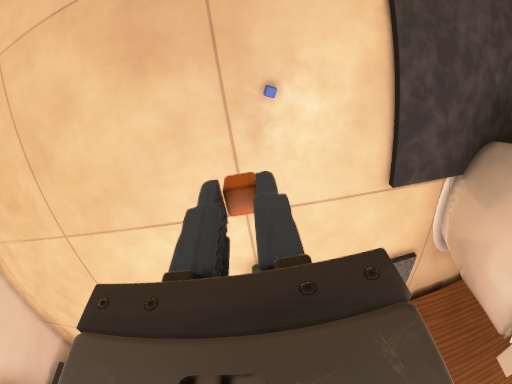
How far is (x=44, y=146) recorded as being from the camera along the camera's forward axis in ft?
1.558

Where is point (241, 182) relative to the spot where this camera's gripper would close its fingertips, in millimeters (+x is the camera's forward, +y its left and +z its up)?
(1, 0, 8)

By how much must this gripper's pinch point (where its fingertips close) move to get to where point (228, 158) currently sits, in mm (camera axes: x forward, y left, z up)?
(381, 51, 76)

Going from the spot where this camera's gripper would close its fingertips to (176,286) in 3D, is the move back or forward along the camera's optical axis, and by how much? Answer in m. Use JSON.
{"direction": "back", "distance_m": 0.088}

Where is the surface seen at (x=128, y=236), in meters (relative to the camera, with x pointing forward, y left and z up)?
(0.627, 0.362, -0.126)

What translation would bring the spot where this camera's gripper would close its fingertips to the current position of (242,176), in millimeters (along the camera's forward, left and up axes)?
(9, -1, 12)

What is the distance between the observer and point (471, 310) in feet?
2.198

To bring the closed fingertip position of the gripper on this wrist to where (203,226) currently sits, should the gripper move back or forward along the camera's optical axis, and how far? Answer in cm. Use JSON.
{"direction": "back", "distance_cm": 4.7}

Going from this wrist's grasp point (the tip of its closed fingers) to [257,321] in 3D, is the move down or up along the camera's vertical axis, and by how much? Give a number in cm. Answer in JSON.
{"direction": "down", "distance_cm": 2.8}

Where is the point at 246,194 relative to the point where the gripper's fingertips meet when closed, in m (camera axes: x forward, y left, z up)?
(-0.001, -0.004, 0.001)

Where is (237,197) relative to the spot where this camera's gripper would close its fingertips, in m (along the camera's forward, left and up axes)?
(0.000, 0.002, -0.001)

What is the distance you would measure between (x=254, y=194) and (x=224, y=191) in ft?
0.061

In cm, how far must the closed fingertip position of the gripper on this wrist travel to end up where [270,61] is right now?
38.5

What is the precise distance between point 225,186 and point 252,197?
0.018 meters

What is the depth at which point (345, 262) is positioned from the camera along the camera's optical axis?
0.208 ft

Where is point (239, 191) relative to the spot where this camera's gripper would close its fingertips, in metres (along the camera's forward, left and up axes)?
(-0.002, 0.001, 0.002)

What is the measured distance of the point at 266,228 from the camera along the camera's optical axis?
99 mm

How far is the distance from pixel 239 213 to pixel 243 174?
0.026m

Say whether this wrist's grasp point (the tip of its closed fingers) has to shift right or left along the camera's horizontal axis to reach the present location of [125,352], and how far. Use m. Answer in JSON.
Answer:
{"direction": "left", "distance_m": 0.022}

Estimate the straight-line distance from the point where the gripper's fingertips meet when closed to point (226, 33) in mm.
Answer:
399
